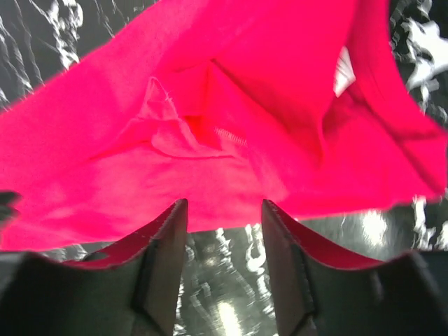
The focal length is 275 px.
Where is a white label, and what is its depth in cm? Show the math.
Location: (341, 70)
Opposite edges: (343, 91), (346, 49)
Span in pixels = √((346 - 343)² + (91 - 49)²) = 42 px
Physical span ≈ 3.2 cm
Depth = focal length · physical span / span in pixels = 275 · 3.2 / 42 = 21.0 cm
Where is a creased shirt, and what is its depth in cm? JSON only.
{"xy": [231, 133], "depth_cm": 24.2}
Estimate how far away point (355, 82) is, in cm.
21.2
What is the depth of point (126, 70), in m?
0.291
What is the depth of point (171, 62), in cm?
25.7
